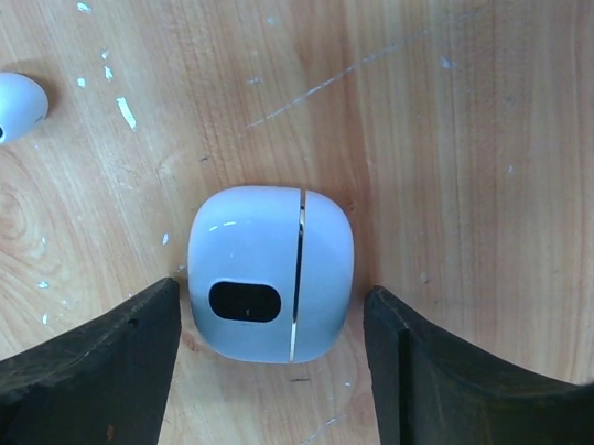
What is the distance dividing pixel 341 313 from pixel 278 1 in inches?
3.21

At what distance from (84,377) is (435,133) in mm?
102

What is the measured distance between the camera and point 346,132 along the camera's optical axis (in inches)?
5.04

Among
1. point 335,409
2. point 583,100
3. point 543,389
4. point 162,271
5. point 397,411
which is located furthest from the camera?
point 335,409

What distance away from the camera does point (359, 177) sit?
0.134m

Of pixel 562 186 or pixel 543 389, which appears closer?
pixel 543 389

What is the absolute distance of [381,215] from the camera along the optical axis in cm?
13.9

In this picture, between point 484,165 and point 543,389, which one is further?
point 484,165

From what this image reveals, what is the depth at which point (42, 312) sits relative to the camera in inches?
6.11

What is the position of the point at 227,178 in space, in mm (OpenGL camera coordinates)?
(-20, 12, -134)

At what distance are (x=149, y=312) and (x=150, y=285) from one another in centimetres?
2.4

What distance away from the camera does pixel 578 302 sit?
6.00 inches

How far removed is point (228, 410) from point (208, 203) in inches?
3.59

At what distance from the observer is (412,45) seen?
0.389 ft

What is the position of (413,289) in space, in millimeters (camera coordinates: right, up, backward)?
(37, -21, -150)

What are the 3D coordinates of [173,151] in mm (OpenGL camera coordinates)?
(-34, 20, -130)

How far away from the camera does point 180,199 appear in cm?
13.7

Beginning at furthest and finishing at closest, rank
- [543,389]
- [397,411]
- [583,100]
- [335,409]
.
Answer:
[335,409]
[583,100]
[397,411]
[543,389]

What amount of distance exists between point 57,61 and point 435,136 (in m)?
0.100

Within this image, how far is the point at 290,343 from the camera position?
0.428 feet

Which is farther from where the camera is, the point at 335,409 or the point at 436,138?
the point at 335,409

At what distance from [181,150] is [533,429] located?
4.25 inches

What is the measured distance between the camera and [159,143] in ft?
0.425
